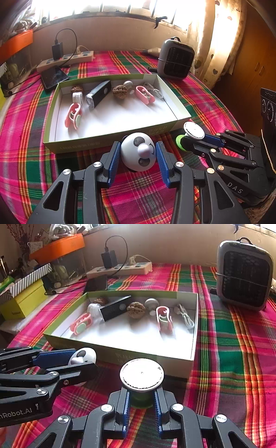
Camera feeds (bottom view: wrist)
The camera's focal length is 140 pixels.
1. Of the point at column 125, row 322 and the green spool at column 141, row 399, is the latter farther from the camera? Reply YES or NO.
NO.
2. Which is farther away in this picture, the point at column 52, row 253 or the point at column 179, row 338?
point at column 52, row 253
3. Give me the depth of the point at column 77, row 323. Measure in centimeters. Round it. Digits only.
26
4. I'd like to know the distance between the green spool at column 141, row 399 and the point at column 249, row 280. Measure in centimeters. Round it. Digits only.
27
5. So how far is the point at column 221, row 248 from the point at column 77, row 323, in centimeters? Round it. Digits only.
31
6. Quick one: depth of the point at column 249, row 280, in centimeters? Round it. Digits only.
19
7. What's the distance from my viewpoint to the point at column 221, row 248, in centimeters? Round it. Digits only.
20
